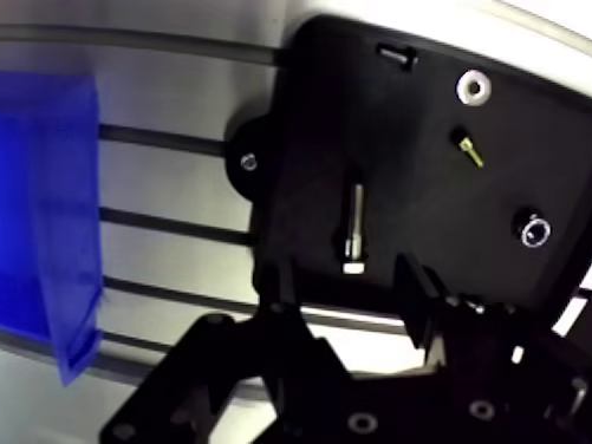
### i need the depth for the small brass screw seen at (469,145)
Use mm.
205 mm

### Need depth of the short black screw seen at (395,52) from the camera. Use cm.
18.7 cm

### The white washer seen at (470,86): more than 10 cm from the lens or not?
yep

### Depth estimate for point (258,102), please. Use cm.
20.8 cm

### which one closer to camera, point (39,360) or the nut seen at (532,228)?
the nut seen at (532,228)

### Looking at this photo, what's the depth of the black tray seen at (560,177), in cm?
22.2 cm

